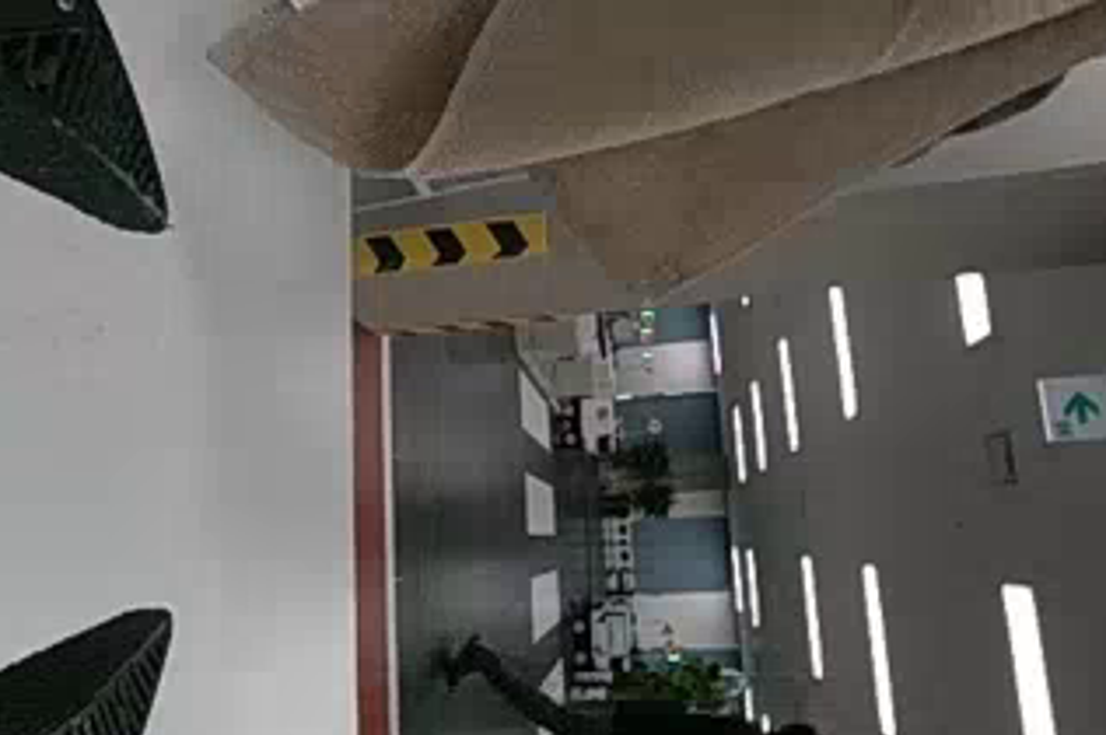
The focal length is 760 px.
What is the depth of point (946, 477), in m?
4.317
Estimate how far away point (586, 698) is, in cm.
859.8
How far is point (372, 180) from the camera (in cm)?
234.7
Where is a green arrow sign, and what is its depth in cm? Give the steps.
Pixel: (1083, 411)
Endpoints: (1077, 374), (1085, 444)
Apparent span = √((1085 − 1077)² + (444 − 374)²) = 70 px
Real span ≈ 24.5 cm
Depth = focal length × real span / apparent span = 760 × 24.5 / 70 = 266.0 cm
